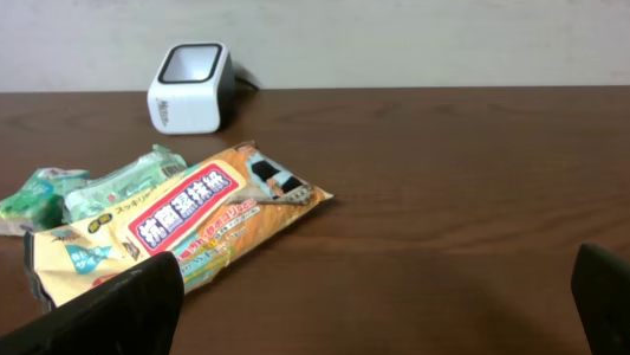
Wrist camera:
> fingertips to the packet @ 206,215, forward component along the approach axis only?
approximately 17.6 cm
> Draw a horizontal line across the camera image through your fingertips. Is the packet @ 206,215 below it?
no
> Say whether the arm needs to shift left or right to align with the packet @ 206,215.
left
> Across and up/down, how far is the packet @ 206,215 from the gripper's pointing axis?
left 12.9 cm and down 10.3 cm
